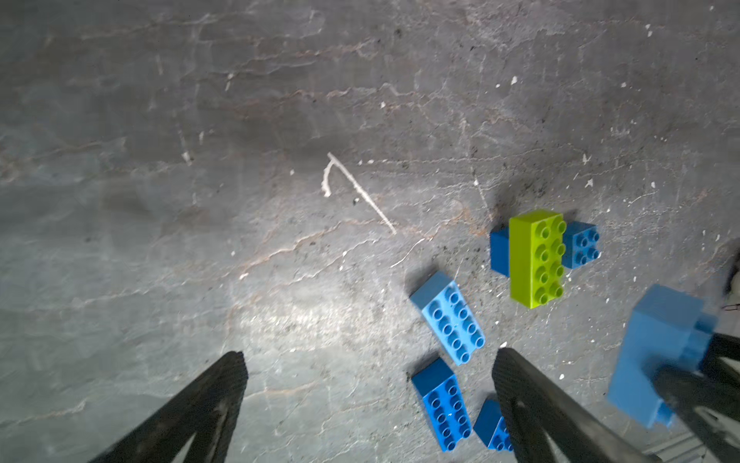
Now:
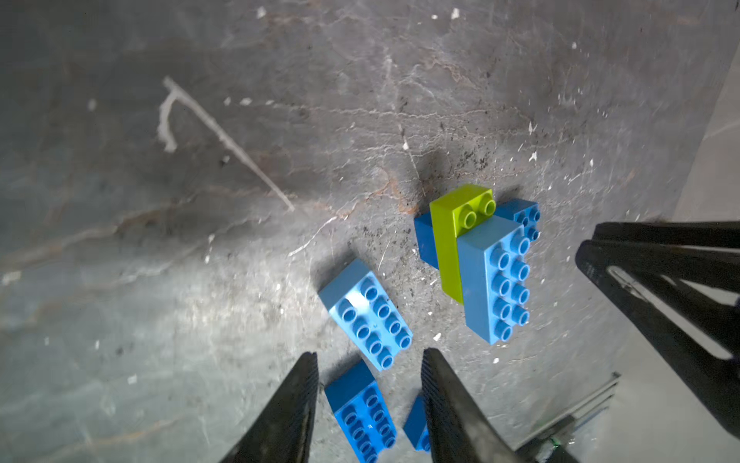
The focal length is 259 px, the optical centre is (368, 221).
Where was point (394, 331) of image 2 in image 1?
[471, 331]
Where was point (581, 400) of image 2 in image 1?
[664, 442]
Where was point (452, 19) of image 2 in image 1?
[511, 85]
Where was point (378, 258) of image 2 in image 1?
[454, 271]
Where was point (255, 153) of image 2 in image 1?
[374, 195]
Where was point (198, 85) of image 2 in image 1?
[345, 154]
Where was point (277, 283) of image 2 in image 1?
[382, 288]
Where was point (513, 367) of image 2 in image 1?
[581, 386]
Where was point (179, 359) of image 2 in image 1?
[319, 339]
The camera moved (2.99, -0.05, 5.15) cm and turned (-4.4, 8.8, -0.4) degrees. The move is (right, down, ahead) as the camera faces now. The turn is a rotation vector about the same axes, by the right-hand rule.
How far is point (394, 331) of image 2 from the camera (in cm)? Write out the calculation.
Match in image 1: (471, 331)
Lens distortion: small
With the camera's turn undone = (471, 331) rotated by (4.4, -8.8, 0.4) degrees = (424, 304)
Parallax in x = 424 - 394 = 30 px
Pixels from centre = 424 - 368 = 56 px
Depth = (focal length × move right - pixels from centre × move ahead) / parallax = (259 × 2.99 - 56 × 5.15) / 30 = (774.41 - 288.4) / 30 = 486.01 / 30 = 16.2 cm
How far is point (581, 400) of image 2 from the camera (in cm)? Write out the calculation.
Match in image 1: (664, 442)
Lens distortion: small, but non-square pixels can throw off triangulation
Depth by eye ≈ 48.2 cm
